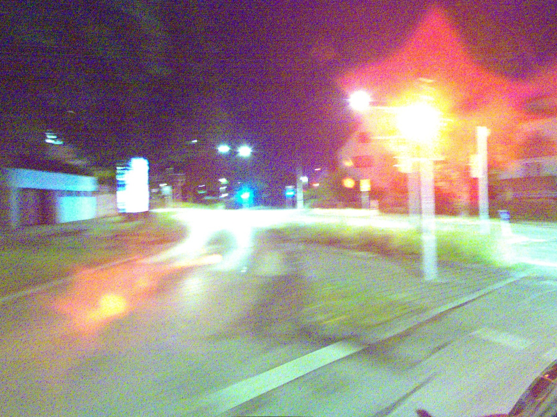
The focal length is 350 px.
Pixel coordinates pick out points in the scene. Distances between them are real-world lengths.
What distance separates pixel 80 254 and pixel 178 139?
6890 mm

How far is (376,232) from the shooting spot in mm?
10751

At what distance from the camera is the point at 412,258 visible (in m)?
9.10

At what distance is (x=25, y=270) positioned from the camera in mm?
5721

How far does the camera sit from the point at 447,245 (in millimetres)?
9007

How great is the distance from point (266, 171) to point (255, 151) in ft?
14.6

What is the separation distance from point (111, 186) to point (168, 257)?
84.2ft

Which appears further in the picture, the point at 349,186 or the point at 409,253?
the point at 349,186

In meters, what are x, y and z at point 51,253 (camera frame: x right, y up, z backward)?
(-4.63, -0.89, -6.97)

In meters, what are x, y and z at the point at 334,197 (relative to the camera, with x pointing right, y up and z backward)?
(6.10, 1.22, -38.11)

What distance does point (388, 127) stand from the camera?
22.5 ft

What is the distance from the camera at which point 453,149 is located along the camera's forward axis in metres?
21.9

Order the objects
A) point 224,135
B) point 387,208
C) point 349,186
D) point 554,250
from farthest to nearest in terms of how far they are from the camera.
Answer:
point 349,186 → point 387,208 → point 224,135 → point 554,250

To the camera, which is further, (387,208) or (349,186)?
(349,186)

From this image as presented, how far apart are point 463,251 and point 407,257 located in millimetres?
1321

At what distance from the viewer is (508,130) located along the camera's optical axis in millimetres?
19765

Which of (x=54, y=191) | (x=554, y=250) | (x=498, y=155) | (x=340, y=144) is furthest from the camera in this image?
(x=340, y=144)

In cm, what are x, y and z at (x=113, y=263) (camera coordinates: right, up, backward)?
(-369, -120, -766)

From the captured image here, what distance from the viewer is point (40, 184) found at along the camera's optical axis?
21952 mm

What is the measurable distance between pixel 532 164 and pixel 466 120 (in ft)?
45.8

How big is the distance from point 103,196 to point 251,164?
121ft

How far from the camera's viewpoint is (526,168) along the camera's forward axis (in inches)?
1217

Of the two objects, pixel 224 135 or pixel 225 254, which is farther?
pixel 224 135
